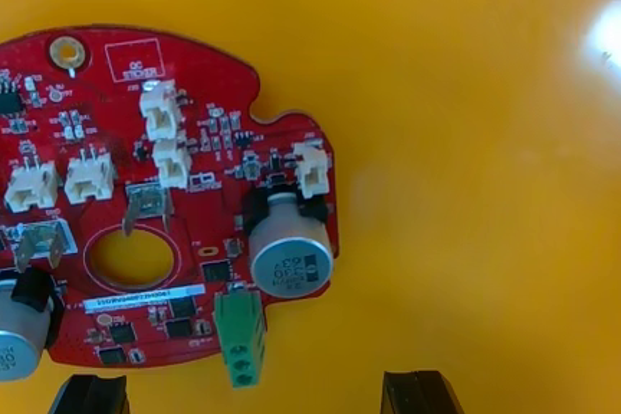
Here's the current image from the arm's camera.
Prompt: Suppose the image is cut down the middle and the two halves trade places. Would the part of the circuit board seen at (39, 148) then sit in the right-hand half?
Response: yes

Prompt: Tapping the circuit board seen at (39, 148) on its right edge sends it which way, toward the centre or away from the centre of the image?
Response: away from the centre

